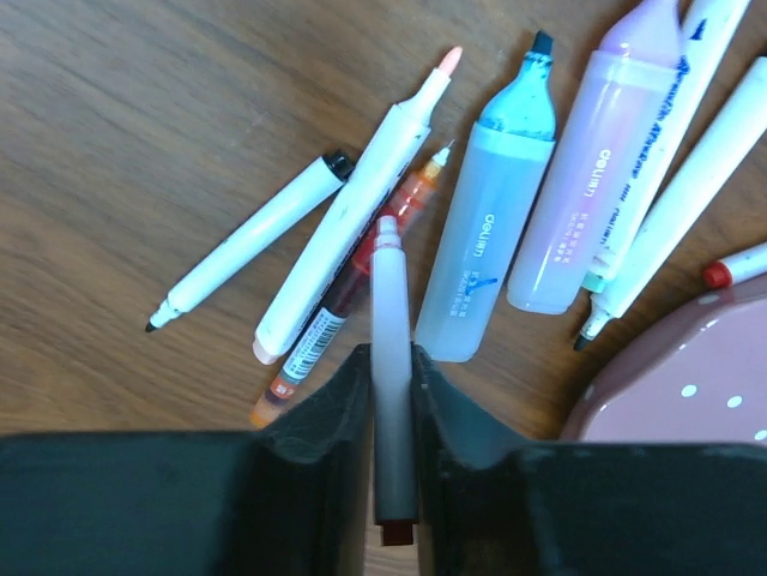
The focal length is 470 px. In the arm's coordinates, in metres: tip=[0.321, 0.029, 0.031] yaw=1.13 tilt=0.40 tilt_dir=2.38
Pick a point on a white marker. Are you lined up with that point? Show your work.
White marker: at (738, 126)
Going straight down, the gripper lands at: (388, 352)
Offset right in the picture ≈ 0.105 m
Offset up in the picture ≈ 0.065 m
Picture right, in the arm's axes = (cos(yaw), sin(yaw)) = (cos(1.13), sin(1.13)) = (0.427, 0.904)
Picture up, in the arm's axes = (-sin(yaw), cos(yaw)) = (-0.904, 0.427)
Move = offset right * picture right + offset up * picture up = 0.105 * (0.427, 0.904) + 0.065 * (-0.904, 0.427) = (-0.014, 0.123) m
New position = tip + move = (0.321, 0.029) + (-0.014, 0.123) = (0.307, 0.152) m
Length of the move = sqrt((-0.014)^2 + 0.123^2) = 0.124 m
Lined up (within 0.02 m)? 0.124 >= 0.02, so no
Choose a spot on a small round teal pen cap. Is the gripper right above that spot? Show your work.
Small round teal pen cap: at (595, 282)
Going straight down, the gripper lands at: (388, 352)
Offset right in the picture ≈ 0.071 m
Offset up in the picture ≈ 0.016 m
Picture right, in the arm's axes = (cos(yaw), sin(yaw)) = (cos(1.13), sin(1.13)) = (0.427, 0.904)
Picture up, in the arm's axes = (-sin(yaw), cos(yaw)) = (-0.904, 0.427)
Move = offset right * picture right + offset up * picture up = 0.071 * (0.427, 0.904) + 0.016 * (-0.904, 0.427) = (0.016, 0.071) m
New position = tip + move = (0.321, 0.029) + (0.016, 0.071) = (0.337, 0.100) m
Length of the move = sqrt(0.016^2 + 0.071^2) = 0.073 m
Lined up (within 0.02 m)? 0.073 >= 0.02, so no
